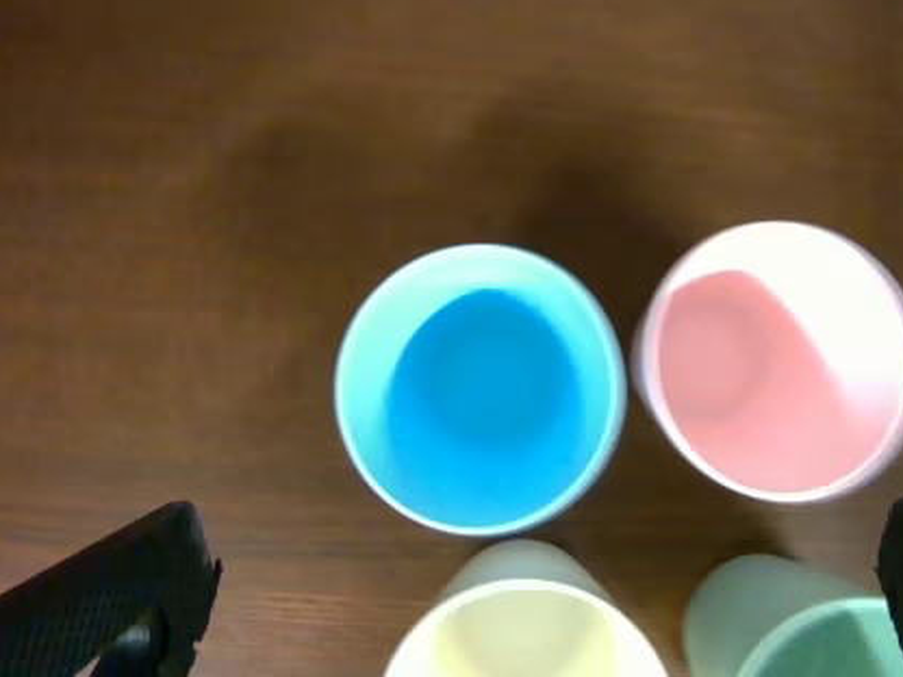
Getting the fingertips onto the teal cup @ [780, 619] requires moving 62 mm right, 91 mm down and 60 mm forward.
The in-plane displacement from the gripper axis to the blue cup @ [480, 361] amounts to 29 mm left and 76 mm down.
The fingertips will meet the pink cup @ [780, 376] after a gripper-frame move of 88 mm right, 79 mm down and 159 mm forward.
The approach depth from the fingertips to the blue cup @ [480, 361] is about 166 mm.
